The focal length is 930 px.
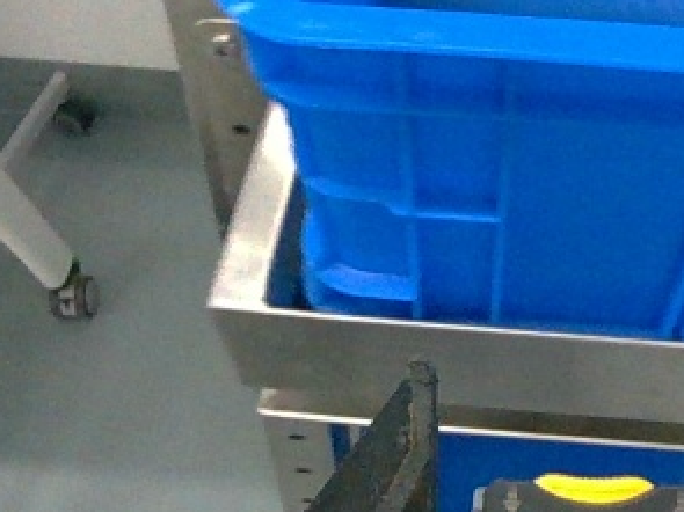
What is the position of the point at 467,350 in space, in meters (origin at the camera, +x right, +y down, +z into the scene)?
(0.049, 0.036, 0.360)

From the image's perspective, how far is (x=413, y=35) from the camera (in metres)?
0.231

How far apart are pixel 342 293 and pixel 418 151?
0.310 feet

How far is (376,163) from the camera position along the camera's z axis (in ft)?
0.935

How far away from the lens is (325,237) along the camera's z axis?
1.085 feet

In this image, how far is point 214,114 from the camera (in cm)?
47.6

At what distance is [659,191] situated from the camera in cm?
27.3

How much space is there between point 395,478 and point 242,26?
17.7 cm

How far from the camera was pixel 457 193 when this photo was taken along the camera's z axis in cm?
29.1

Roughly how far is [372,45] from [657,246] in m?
0.129

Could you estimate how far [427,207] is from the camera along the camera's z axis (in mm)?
299

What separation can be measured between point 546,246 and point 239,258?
124mm

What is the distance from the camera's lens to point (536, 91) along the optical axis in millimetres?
243

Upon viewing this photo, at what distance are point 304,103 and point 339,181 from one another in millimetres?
45

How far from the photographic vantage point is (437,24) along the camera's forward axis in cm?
23.3

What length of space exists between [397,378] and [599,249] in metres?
0.111

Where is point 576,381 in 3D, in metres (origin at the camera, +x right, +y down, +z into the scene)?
(0.093, 0.050, 0.364)

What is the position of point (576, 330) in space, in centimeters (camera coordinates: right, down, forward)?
(8.9, 2.8, 34.9)
